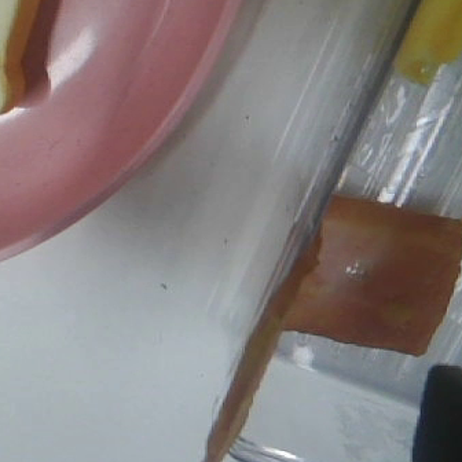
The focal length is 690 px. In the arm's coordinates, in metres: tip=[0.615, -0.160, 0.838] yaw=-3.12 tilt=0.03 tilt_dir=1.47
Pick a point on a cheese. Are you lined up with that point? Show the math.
Cheese: pixel (459, 0)
Spot straight below the gripper: (159, 222)
Offset right in the image: about 0.050 m
Offset up in the image: about 0.067 m
Image right, in the arm's axes = (cos(yaw), sin(yaw)) = (cos(-3.12), sin(-3.12)) = (-1.000, -0.022)
Image up, in the arm's axes = (-sin(yaw), cos(yaw)) = (0.022, -1.000)
Move = offset right * image right + offset up * image up = 0.050 * (-1.000, -0.022) + 0.067 * (0.022, -1.000) = (-0.049, -0.068) m
New position = tip + move = (0.615, -0.160) + (-0.049, -0.068) = (0.566, -0.228) m
Distance to move = sqrt((-0.049)^2 + (-0.068)^2) = 0.084 m
Lined up (within 0.02 m)? 0.084 >= 0.02, so no
